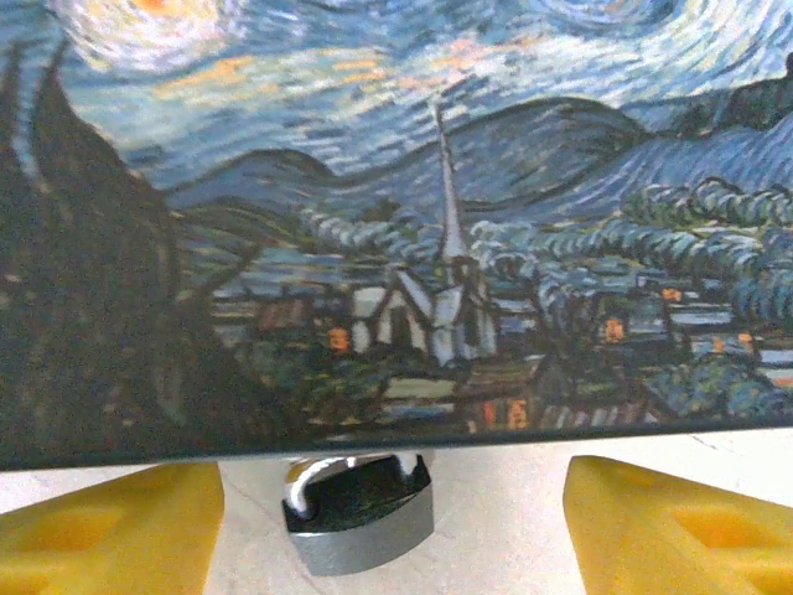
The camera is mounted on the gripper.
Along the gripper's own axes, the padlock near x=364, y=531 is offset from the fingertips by 6mm left, 13mm down and 0mm back.
